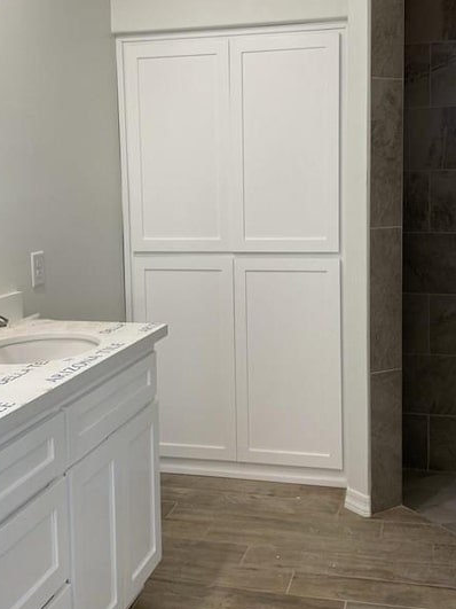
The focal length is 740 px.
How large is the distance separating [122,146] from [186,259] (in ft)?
1.94

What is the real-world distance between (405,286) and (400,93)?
3.36 feet

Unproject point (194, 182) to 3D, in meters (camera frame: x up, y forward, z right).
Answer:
(0.54, 3.26, -0.15)

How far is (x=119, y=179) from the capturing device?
3332 mm

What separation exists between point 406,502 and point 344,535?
46 centimetres

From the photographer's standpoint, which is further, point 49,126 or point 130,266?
point 130,266

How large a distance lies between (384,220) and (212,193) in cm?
79

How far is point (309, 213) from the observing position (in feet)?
10.2

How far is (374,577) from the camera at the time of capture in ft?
8.35

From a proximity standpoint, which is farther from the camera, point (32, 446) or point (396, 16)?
point (396, 16)

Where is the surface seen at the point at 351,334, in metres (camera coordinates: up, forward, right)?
(-0.12, 2.99, 0.50)

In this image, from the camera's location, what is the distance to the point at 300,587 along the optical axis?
249cm

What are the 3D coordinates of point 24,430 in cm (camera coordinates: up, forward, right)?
(-26, 155, -42)

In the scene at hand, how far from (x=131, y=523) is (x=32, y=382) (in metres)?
0.66

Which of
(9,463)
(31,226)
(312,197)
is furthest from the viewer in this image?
(312,197)

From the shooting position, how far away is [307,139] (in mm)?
3073

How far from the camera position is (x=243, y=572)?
2.59 metres

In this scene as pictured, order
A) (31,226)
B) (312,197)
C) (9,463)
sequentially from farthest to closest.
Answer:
(312,197) > (31,226) > (9,463)

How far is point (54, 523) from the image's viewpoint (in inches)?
66.4

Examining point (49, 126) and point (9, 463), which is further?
point (49, 126)

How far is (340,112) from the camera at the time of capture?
9.89 feet

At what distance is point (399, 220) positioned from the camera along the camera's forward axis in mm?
2922

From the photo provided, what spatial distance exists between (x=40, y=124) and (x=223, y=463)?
67.3 inches
